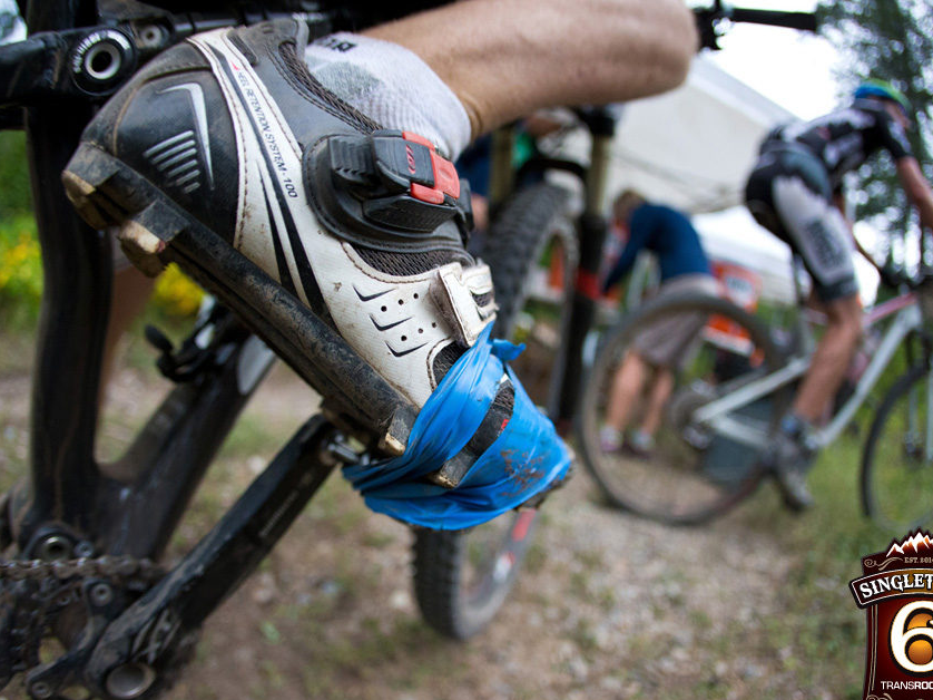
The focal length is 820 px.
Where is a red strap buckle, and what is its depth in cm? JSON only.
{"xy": [439, 172], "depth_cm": 49.5}
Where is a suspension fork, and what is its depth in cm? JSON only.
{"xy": [586, 266], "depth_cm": 116.7}
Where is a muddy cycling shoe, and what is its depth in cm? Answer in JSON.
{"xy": [300, 225], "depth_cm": 47.6}
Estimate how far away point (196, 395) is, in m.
0.668
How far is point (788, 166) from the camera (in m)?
1.411
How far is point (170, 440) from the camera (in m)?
0.654
